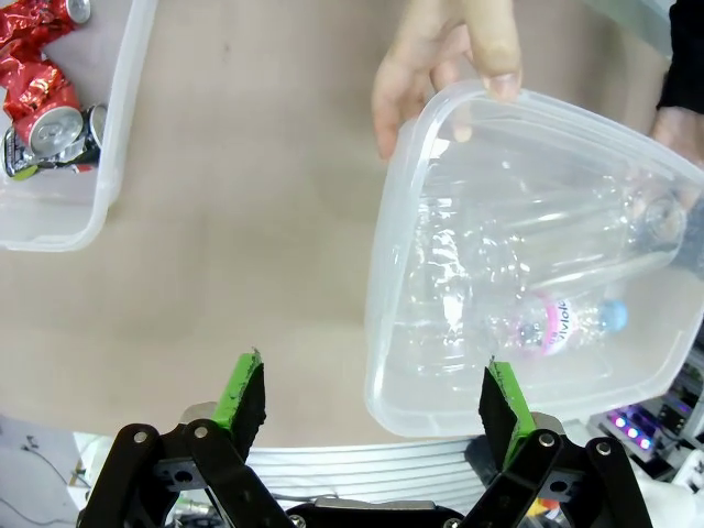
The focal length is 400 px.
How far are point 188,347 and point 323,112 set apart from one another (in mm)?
268

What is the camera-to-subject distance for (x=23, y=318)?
0.331 metres

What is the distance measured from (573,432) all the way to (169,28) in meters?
0.899

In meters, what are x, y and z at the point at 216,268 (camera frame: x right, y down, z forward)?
(-0.130, -0.001, 0.367)

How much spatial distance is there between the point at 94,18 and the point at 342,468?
75.2cm

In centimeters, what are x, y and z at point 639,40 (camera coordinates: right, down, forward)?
(40.2, -32.1, 38.3)

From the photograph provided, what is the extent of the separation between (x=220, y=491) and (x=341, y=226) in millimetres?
320

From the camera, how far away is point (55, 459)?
1.303m

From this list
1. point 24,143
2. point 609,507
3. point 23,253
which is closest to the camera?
point 609,507

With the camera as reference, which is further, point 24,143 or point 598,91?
point 598,91

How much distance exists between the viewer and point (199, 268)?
36.3 cm

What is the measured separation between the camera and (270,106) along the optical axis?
1.089 feet

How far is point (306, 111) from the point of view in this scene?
1.116 ft

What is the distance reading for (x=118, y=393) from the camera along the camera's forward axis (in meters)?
0.381

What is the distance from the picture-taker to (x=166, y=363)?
384 mm

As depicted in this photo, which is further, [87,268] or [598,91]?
[598,91]

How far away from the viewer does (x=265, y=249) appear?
0.372m

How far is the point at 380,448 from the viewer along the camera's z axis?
0.666 meters

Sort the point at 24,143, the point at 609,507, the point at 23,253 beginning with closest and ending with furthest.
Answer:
the point at 609,507 → the point at 24,143 → the point at 23,253

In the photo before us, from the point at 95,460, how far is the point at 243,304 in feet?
1.315

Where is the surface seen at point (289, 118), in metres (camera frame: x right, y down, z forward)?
(-0.056, -0.137, 0.339)

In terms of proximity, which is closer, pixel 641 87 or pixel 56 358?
pixel 56 358

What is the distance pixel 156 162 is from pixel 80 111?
0.289 ft
